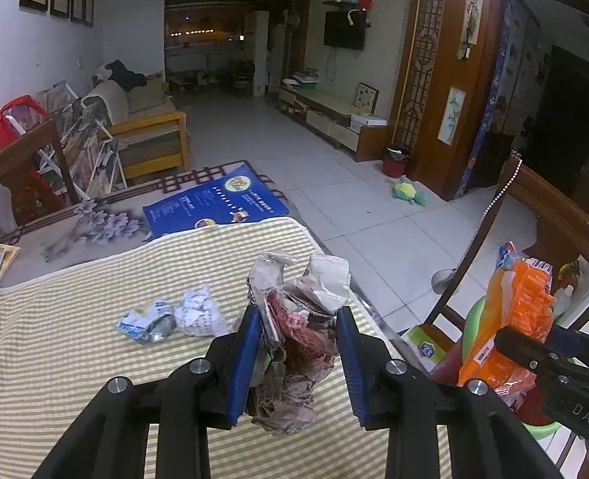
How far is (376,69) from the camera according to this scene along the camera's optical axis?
7.671 feet

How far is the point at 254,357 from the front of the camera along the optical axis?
0.09m

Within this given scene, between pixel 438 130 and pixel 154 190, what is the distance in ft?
7.24

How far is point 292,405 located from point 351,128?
271.2 centimetres

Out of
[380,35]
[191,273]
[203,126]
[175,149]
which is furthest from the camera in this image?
[203,126]

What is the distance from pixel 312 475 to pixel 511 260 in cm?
27.0

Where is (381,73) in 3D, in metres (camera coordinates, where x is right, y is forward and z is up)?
(0.855, 2.303, 1.649)

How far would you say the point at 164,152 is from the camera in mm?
1825

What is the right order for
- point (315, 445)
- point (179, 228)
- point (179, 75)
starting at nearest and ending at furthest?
point (315, 445)
point (179, 228)
point (179, 75)

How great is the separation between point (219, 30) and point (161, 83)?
2749mm

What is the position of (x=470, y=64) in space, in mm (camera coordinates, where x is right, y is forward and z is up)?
(1310, 1465, 1329)

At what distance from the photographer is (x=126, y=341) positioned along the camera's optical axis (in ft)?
1.00

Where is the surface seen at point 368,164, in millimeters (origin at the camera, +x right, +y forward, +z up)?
(696, 2508, 710)

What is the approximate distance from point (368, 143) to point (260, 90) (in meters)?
2.83

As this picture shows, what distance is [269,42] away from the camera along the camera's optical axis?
3.91 meters

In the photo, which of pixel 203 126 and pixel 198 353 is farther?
pixel 203 126

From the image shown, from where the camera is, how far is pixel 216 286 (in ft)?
1.28

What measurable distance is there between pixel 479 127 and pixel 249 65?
393.7cm

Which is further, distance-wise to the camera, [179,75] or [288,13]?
[179,75]

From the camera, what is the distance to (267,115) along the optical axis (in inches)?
136.63

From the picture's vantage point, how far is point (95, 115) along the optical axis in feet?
4.23

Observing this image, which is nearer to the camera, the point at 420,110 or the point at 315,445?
the point at 315,445

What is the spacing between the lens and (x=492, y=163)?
2.24m
